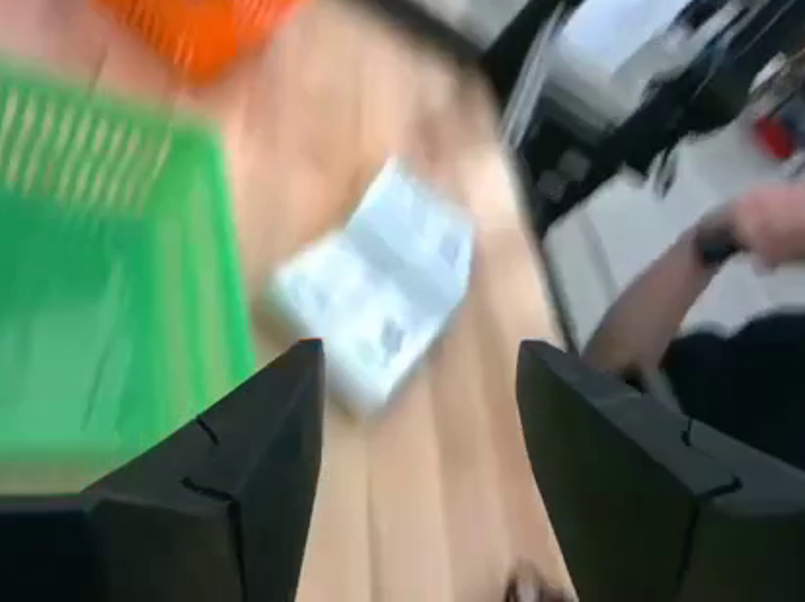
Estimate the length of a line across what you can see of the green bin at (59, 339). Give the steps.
Real size ≈ 14.6 cm
Edge pixels: (36, 459), (120, 102)
Size in pixels = √((120 − 36)² + (459 − 102)²) = 367 px
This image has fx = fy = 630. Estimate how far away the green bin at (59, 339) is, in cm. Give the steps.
Distance from the camera = focal length × real size ÷ size in pixels = 630 × 14.6 ÷ 367 = 25.1 cm
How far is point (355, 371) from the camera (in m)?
0.31
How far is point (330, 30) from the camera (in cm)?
55.2
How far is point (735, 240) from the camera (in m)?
0.42
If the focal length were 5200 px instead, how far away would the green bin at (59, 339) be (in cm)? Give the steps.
Distance from the camera = focal length × real size ÷ size in pixels = 5200 × 14.6 ÷ 367 = 206.9 cm
